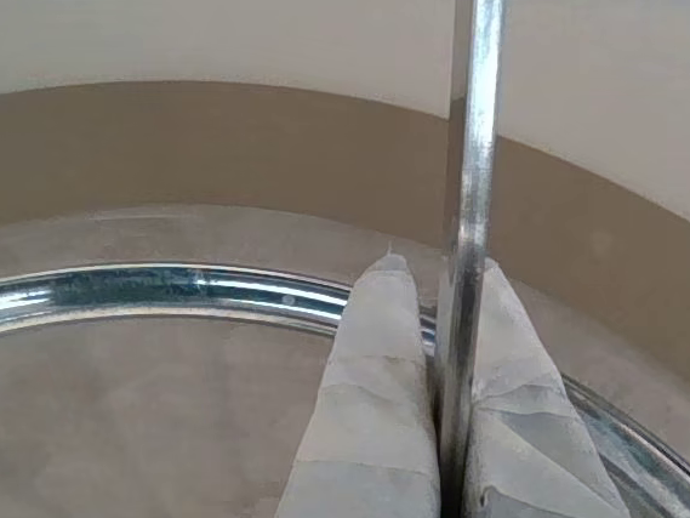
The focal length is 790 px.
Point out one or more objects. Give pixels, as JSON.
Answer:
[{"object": "upright ladle handle", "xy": [474, 121]}]

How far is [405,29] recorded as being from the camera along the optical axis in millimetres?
183

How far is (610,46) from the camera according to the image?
182mm

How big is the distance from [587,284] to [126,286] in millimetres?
87

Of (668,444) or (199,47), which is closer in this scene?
(668,444)

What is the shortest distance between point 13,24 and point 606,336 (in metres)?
0.143

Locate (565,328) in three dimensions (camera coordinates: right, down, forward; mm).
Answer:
(41, 13, 144)

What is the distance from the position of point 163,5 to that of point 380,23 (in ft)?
0.161

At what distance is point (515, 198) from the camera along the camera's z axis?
0.159 metres

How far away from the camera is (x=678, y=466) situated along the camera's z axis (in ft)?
0.430

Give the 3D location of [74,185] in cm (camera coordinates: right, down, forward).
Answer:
(-5.2, -1.4, 15.6)

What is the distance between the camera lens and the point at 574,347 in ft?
0.466

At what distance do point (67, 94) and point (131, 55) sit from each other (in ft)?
0.059

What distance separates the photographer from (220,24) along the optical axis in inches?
7.15

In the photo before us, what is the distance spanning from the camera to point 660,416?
5.34 inches

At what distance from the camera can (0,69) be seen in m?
0.174

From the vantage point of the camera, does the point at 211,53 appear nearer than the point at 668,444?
No
